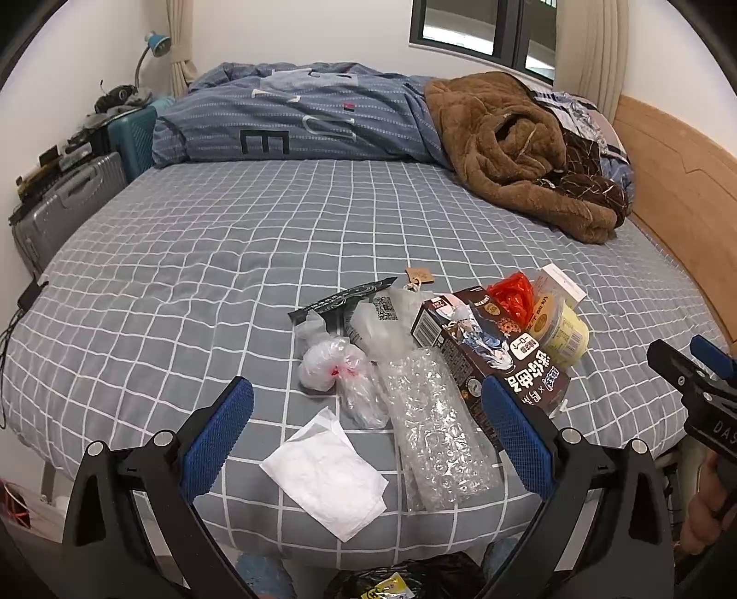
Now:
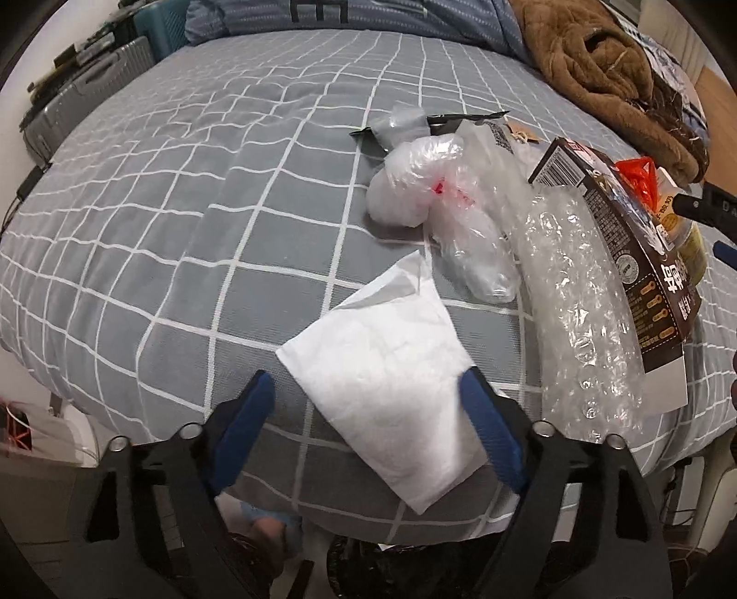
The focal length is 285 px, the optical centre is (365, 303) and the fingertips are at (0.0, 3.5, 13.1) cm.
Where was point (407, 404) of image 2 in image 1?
[327, 486]
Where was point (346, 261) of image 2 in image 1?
[290, 413]
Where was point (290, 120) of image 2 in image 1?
[247, 302]
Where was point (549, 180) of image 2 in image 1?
[421, 333]
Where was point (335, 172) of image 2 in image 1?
[280, 349]
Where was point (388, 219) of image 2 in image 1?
[311, 387]
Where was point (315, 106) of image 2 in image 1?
[263, 283]
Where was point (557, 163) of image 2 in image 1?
[425, 321]
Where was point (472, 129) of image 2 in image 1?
[362, 313]
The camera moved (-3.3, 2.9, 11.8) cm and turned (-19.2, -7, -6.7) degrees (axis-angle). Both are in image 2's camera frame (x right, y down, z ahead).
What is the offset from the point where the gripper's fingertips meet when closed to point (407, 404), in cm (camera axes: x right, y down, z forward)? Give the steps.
In image 1: (327, 486)
Lens distortion: too large to triangulate
Estimated depth ≈ 11.2 cm
Right of the camera ≈ 1.7 cm
Down from the camera ≈ 4.2 cm
From the fingertips = (right, down, depth) − fingertips = (1.7, 4.2, 11.2) − (0.0, 3.5, 13.1) = (1.7, 0.7, -1.9) cm
Between the fingers? yes
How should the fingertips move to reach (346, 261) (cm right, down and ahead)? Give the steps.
In image 1: (290, 413)
Lens distortion: too large to triangulate
Estimated depth ≈ 14.0 cm
Right of the camera = (x − centre x) × depth / focal length = (346 − 365) × 14.0 / 285 = -0.9 cm
Down from the camera = (y − centre y) × depth / focal length = (261 − 303) × 14.0 / 285 = -2.1 cm
From the fingertips = (right, down, depth) − fingertips = (-0.9, -2.1, 14.0) − (0.0, 3.5, 13.1) = (-0.9, -5.6, 0.9) cm
Between the fingers? no
